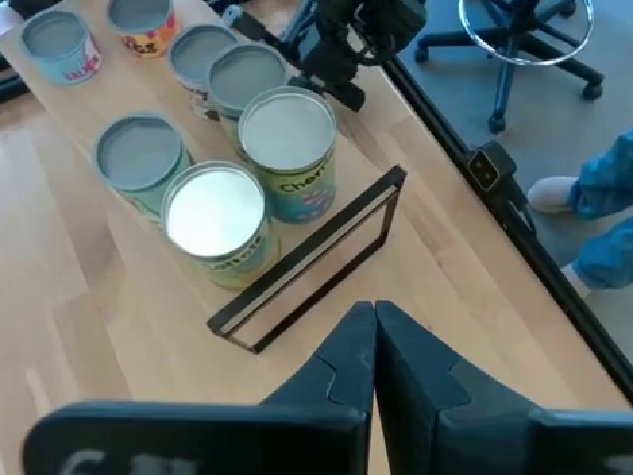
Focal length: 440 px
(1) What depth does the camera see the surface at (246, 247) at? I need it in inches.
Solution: 11.5
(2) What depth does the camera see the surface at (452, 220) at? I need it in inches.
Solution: 21.3
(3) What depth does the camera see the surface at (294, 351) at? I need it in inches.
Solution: 19.4
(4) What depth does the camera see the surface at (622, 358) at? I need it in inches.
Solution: 18.8
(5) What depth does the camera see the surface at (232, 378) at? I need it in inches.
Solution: 19.1
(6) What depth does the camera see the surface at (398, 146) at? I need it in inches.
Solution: 22.9
